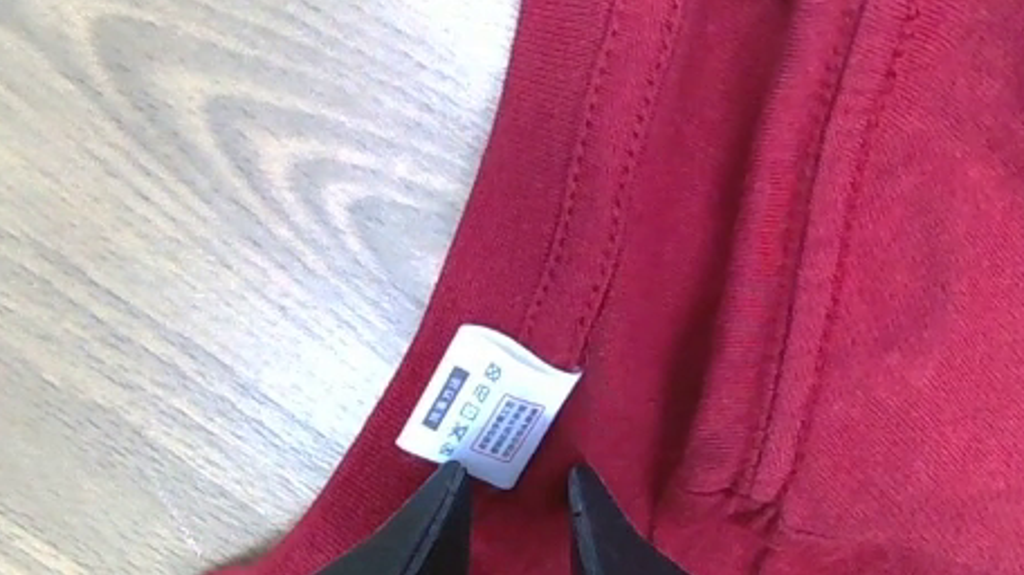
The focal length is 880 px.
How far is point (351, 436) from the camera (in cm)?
15.6
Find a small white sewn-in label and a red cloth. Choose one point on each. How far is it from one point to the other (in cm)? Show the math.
Small white sewn-in label: at (488, 407), depth ≈ 14.6 cm
Red cloth: at (872, 183), depth ≈ 13.4 cm
Gap across the image ≈ 6.9 cm
Depth gap = 14.6 − 13.4 = 1.2 cm
Total distance = √(gap across the image² + depth gap²) = √(6.9² + 1.2²) = 7.0 cm
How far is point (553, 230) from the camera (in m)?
0.139
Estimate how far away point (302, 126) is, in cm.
14.4
